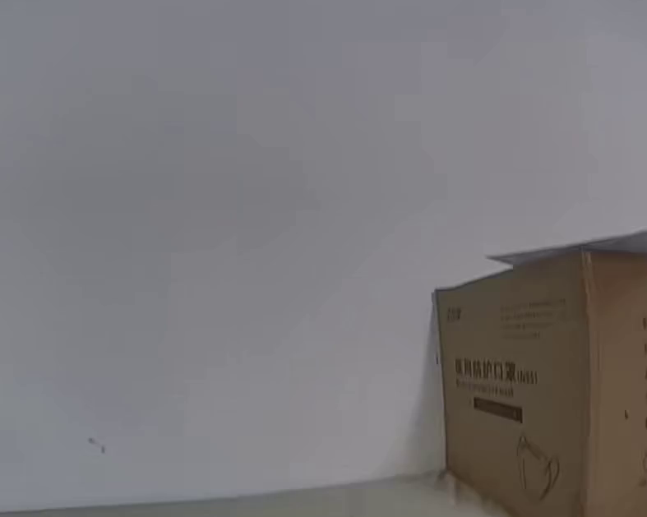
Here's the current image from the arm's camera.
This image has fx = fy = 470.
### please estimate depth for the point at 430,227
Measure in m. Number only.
1.287

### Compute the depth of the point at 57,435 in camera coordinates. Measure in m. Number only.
1.012

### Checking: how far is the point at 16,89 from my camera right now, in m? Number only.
1.182

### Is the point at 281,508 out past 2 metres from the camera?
No

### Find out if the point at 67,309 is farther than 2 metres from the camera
No

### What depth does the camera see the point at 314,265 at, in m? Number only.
1.213

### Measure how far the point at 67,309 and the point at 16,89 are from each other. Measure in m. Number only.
0.722

